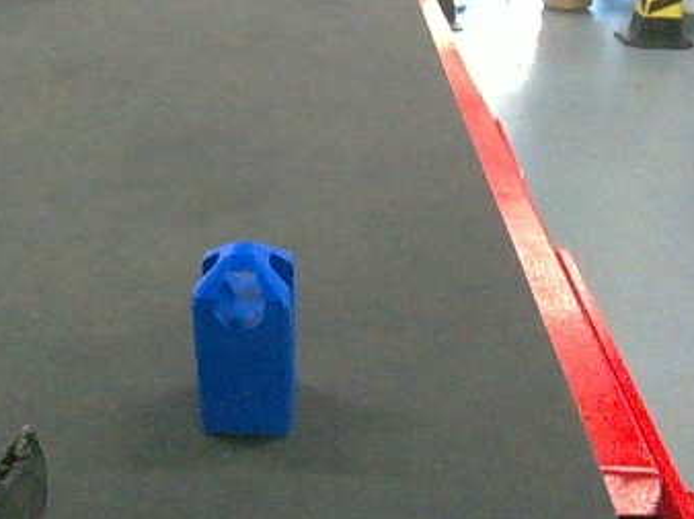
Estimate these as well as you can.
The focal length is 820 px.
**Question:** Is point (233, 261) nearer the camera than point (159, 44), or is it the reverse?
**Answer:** point (233, 261)

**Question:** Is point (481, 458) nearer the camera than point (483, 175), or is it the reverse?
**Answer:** point (481, 458)

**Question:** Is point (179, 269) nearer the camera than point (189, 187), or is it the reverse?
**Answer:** point (179, 269)

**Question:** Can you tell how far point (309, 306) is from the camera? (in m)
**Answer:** 0.518 meters

